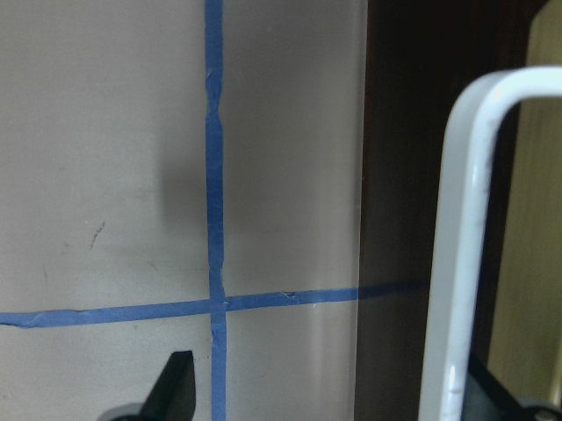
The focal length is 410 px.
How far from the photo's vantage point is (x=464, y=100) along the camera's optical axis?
134 mm

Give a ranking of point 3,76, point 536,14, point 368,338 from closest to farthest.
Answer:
point 536,14, point 3,76, point 368,338

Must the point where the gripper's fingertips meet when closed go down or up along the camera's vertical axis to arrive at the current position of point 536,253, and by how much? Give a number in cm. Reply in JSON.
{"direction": "up", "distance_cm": 4.5}

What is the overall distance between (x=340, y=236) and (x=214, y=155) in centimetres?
10.1

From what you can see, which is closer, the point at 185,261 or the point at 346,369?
the point at 185,261

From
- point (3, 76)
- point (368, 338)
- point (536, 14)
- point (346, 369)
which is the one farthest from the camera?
point (346, 369)

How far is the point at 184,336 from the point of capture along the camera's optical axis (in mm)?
273

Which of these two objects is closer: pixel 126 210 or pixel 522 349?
pixel 522 349

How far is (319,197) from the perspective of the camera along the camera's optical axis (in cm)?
27.0

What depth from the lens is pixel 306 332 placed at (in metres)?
0.292

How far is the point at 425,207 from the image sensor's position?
7.71 inches

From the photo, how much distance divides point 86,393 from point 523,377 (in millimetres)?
257

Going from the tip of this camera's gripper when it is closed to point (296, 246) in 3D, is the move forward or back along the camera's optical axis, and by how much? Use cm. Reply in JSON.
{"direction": "forward", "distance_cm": 11.4}

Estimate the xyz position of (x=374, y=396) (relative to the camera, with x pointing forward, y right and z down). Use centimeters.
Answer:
(27.4, 6.1, 12.7)

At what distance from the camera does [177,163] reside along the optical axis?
0.807ft

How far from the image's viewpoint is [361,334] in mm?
294

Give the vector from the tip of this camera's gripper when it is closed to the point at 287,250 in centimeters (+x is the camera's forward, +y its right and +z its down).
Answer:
(11.4, -1.0, -3.1)

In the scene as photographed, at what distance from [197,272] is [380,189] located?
12.8 cm

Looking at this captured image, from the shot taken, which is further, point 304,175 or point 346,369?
point 346,369

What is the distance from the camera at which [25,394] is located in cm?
25.9

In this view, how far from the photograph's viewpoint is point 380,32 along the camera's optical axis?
0.231 metres

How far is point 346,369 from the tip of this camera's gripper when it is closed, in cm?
16.3

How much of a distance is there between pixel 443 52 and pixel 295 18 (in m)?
0.103

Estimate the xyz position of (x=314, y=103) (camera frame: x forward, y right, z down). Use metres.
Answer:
(0.255, 0.019, -0.067)

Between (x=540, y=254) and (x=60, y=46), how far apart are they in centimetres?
24.4

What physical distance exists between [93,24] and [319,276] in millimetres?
206

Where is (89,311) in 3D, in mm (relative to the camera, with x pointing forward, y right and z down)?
(256, -123, 64)
